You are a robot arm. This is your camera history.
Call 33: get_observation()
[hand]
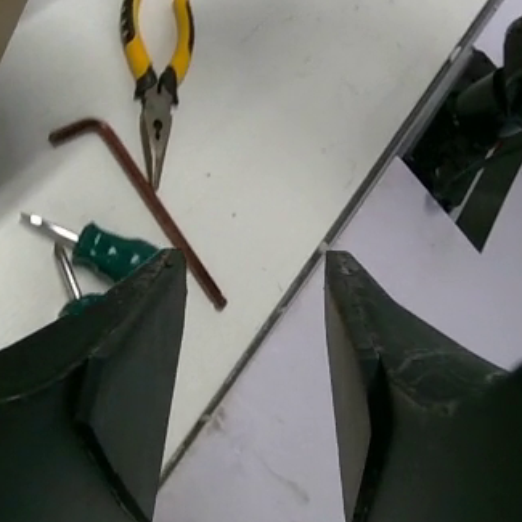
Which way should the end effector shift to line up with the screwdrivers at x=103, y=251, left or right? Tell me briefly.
Pretty sure it's left.
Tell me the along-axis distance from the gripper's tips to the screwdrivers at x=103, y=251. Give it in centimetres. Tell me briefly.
About 13.3 centimetres, forward only.
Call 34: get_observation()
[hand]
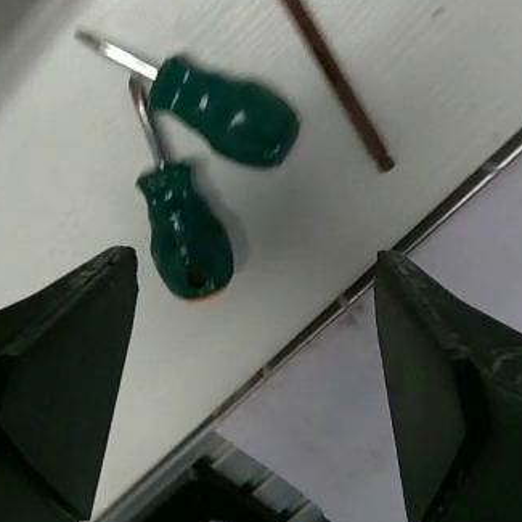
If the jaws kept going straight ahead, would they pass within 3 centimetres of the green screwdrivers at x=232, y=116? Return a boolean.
false
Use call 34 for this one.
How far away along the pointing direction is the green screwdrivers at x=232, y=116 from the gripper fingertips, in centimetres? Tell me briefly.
10.0 centimetres in the pointing direction.
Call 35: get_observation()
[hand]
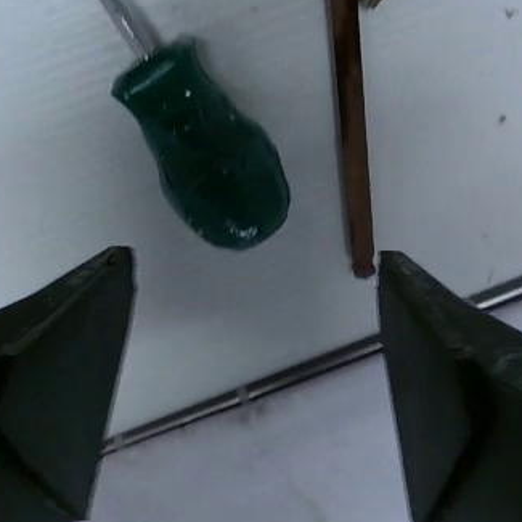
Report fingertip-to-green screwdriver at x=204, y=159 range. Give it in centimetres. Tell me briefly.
My estimate: 3.6 centimetres.
